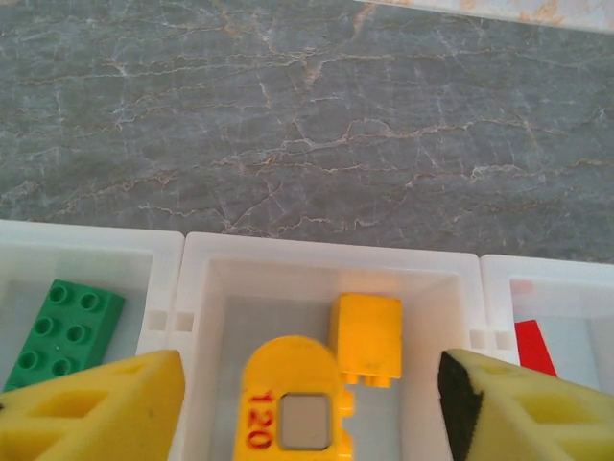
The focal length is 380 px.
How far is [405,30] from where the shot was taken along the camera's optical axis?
30.8 cm

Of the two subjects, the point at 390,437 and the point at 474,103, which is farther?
the point at 474,103

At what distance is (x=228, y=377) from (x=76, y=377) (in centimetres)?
13.2

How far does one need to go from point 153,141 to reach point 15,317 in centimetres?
13.0

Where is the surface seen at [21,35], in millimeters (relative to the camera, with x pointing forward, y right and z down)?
(273, -204, -143)

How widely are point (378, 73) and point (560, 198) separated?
0.525ft

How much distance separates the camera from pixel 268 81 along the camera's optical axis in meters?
0.277

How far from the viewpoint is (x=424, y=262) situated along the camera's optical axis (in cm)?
15.3

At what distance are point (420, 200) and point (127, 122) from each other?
0.205 metres

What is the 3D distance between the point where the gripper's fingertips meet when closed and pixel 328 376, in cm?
5.5

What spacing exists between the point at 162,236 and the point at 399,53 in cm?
24.7

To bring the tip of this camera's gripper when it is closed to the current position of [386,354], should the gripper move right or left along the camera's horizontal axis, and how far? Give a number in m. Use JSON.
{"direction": "right", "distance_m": 0.039}

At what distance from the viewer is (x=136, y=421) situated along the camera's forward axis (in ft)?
0.250

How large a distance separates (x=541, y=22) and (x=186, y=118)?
322 mm

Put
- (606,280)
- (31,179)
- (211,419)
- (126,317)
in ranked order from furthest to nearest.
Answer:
(31,179) → (126,317) → (211,419) → (606,280)

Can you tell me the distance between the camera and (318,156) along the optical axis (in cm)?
25.8

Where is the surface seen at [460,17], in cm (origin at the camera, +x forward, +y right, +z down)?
(32.0, 13.5, -18.3)

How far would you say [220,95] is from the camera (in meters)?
0.269

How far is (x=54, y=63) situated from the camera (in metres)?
0.266

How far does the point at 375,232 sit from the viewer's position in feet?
0.794

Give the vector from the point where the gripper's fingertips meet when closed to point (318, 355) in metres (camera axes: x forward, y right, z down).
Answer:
(0.053, 0.005, 0.014)

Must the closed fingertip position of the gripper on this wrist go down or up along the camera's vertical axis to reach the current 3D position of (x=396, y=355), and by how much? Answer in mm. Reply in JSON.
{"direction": "down", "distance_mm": 26}

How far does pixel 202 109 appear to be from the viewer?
263 millimetres

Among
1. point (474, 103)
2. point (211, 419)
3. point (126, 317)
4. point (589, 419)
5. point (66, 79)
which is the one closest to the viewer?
point (589, 419)

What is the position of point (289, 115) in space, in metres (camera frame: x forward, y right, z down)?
(0.268, -0.009, -0.082)

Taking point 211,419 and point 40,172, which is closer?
point 211,419
